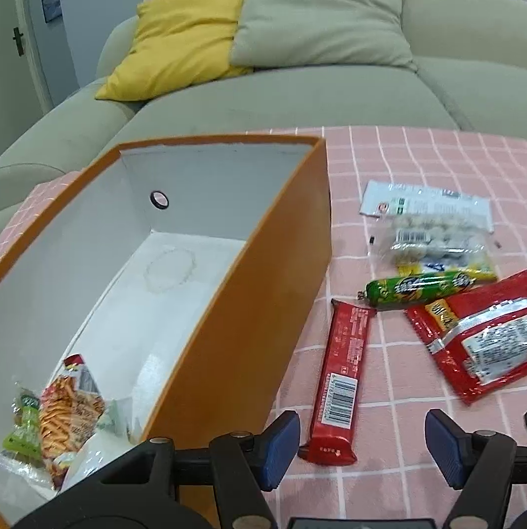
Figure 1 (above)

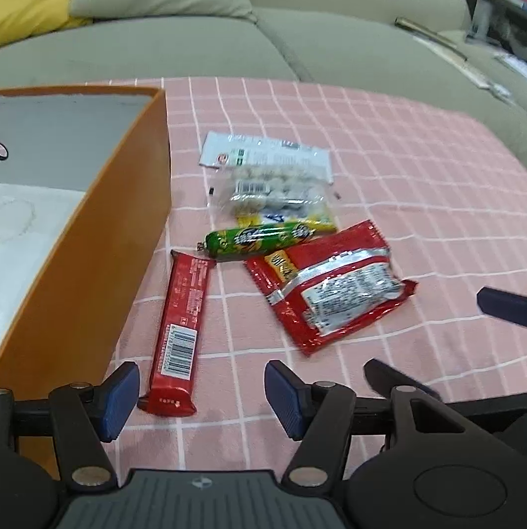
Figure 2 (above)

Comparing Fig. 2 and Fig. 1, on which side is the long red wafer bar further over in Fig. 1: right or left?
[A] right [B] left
[A]
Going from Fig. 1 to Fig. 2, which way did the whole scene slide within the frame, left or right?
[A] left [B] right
[A]
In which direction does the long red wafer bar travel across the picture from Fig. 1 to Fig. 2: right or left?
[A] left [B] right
[A]
